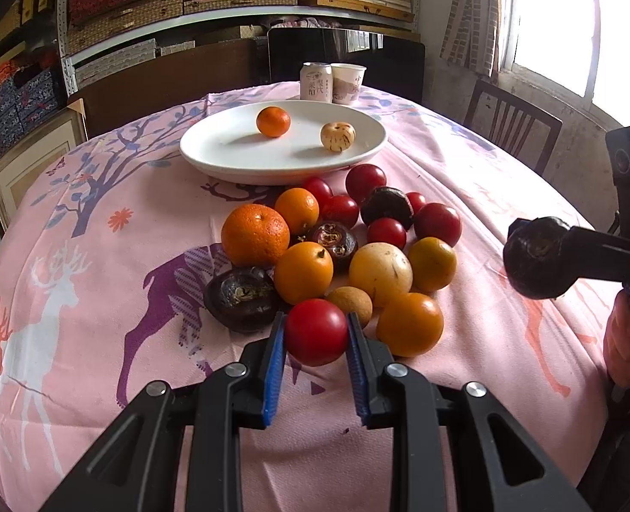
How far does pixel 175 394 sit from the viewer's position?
6.7 centimetres

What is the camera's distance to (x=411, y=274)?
15.8 centimetres

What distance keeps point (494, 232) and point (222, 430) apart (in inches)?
10.68

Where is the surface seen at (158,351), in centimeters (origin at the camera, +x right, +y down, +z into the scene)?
(-9.9, 6.0, 13.7)

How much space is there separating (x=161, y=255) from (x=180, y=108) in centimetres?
44.3

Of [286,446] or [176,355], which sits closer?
[286,446]

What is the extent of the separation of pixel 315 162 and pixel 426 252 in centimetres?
17.0

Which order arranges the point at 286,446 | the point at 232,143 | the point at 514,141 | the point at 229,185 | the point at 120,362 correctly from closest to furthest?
the point at 286,446 → the point at 120,362 → the point at 229,185 → the point at 232,143 → the point at 514,141

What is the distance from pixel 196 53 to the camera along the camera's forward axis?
784 mm

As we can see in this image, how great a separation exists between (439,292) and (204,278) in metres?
0.170

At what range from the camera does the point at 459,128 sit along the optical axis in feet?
1.319

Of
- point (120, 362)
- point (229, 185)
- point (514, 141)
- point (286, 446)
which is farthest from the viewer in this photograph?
point (514, 141)

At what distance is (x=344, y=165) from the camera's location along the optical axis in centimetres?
22.3

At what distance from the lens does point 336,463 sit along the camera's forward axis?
0.324 ft

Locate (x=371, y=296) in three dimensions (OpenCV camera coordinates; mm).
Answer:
(33, 24, 152)

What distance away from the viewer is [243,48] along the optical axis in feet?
2.832

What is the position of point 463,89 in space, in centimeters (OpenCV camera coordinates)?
(87.6, -98.2, 113.5)

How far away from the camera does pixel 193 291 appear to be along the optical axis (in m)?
0.170

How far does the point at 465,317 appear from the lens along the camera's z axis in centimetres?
15.6

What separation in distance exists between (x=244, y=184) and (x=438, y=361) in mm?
233

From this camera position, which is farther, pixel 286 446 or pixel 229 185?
pixel 229 185

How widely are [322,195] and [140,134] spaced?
42.4 cm

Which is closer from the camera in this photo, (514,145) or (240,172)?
(240,172)
